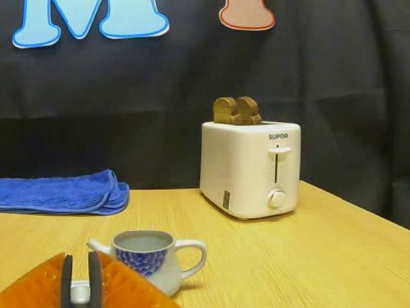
Input: Quick sanity check: the white toaster at pixel (250, 166) more than 8 inches out from the camera? Write 1 for yes and 0 for no.
Output: 1
Input: Which is further off, the folded blue towel at pixel (46, 191) or the surface at (277, 243)?
Output: When the folded blue towel at pixel (46, 191) and the surface at (277, 243) are compared by camera distance, the farther is the folded blue towel at pixel (46, 191).
Input: Which one is deeper in the image, the surface at (115, 55) or the surface at (291, 64)?
Output: When the surface at (291, 64) and the surface at (115, 55) are compared by camera distance, the farther is the surface at (291, 64).
Input: What's the distance to the surface at (304, 286) from the camera position?
Output: The z-distance from the camera to the surface at (304, 286) is 12.5 inches.
Input: What distance is the surface at (21, 184) from the camera at?
Output: From the viewpoint of this photo, the surface at (21, 184) is 22.9 inches away.
Input: how far apart the surface at (175, 288) and the white toaster at pixel (250, 166)
Output: Between the surface at (175, 288) and the white toaster at pixel (250, 166), the distance is 10.5 inches.
Input: At what distance from the camera does the surface at (175, 288) appear?
Output: The surface at (175, 288) lies at roughly 11.5 inches from the camera.
